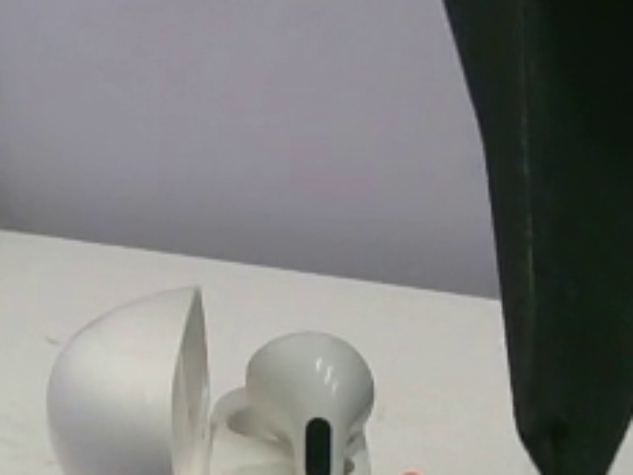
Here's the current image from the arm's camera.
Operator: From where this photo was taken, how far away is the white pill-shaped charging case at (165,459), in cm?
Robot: 11.4 cm
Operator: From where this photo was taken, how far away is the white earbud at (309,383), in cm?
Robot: 12.7 cm
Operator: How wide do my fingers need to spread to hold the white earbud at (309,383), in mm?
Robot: 13 mm
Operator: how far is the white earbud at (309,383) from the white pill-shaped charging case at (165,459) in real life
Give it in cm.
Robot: 2.2 cm
